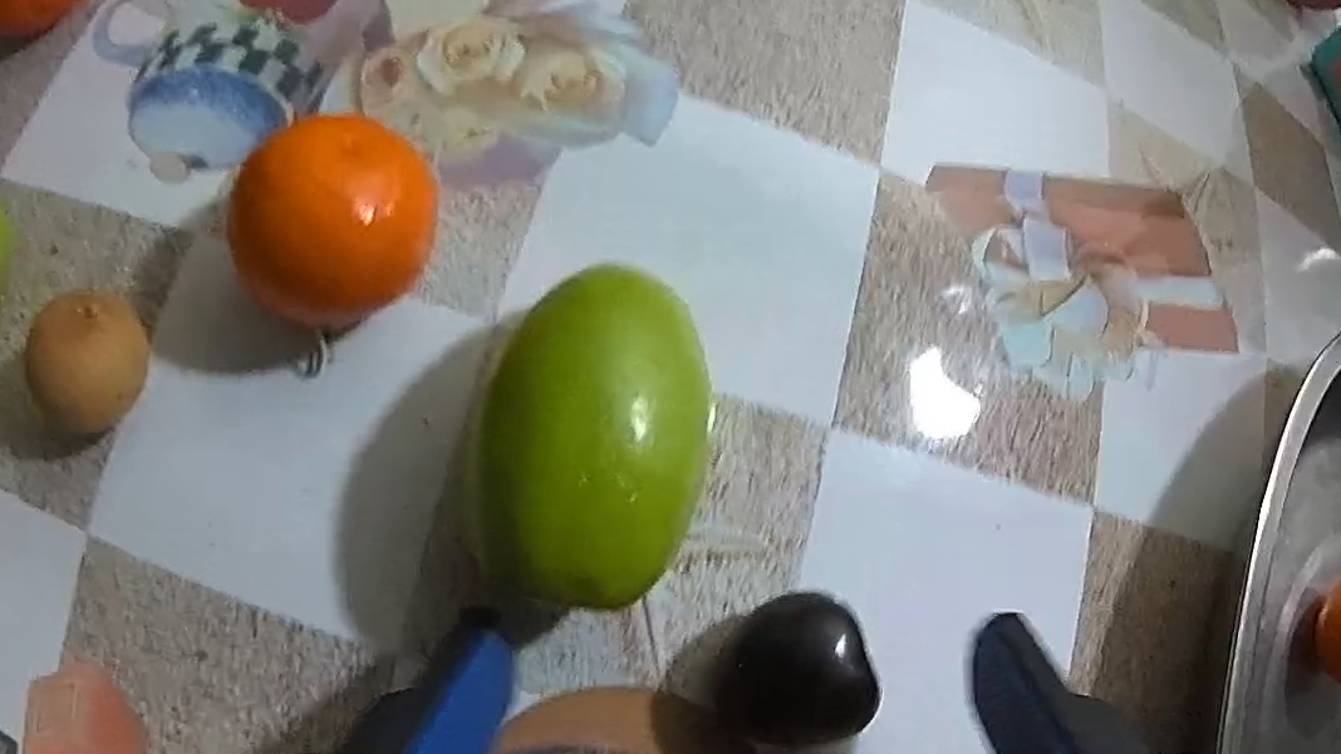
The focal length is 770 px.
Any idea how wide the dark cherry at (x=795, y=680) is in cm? 2.5
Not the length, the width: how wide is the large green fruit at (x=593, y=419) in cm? 3.3
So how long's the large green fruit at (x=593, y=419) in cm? 5.0
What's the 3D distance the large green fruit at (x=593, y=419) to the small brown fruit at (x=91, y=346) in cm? 8.7
